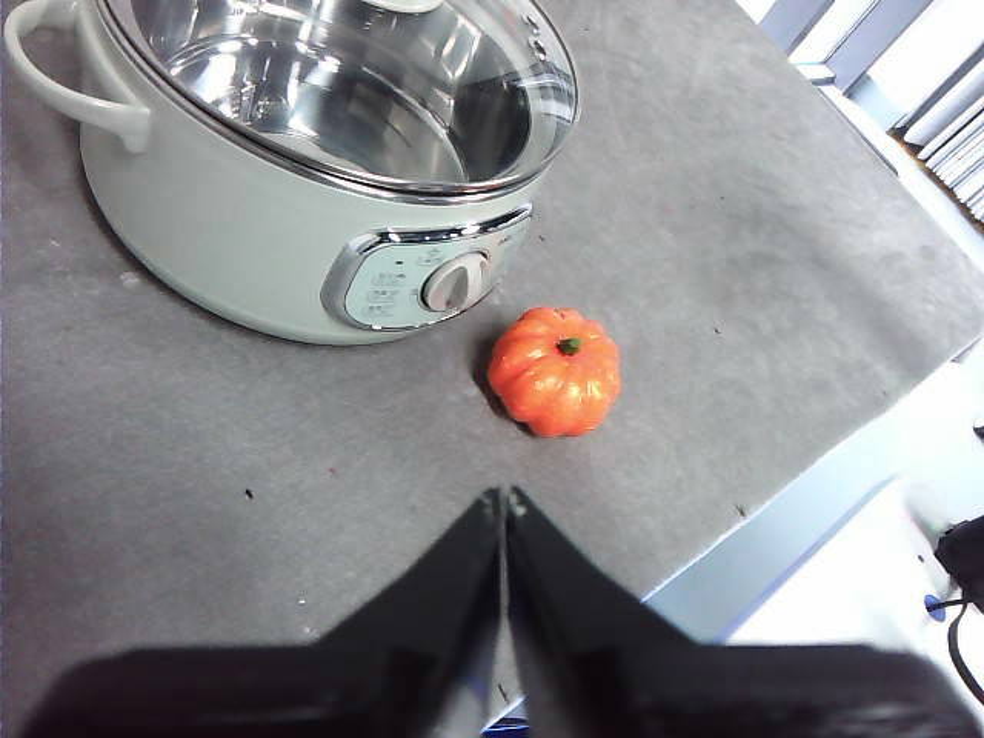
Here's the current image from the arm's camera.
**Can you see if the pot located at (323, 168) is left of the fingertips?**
Yes.

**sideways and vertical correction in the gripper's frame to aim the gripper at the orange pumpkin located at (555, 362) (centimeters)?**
3.2 centimeters right, 7.1 centimeters down.

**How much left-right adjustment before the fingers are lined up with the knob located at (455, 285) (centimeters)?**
2.5 centimeters left.

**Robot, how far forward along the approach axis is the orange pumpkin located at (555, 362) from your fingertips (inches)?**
11.0 inches.

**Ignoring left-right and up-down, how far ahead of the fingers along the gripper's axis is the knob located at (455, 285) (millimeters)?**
239 millimeters.

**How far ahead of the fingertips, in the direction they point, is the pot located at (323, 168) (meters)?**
0.183 meters.

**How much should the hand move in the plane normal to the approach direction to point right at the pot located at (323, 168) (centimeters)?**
7.4 centimeters left, 4.9 centimeters up.

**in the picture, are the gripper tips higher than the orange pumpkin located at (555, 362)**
No.

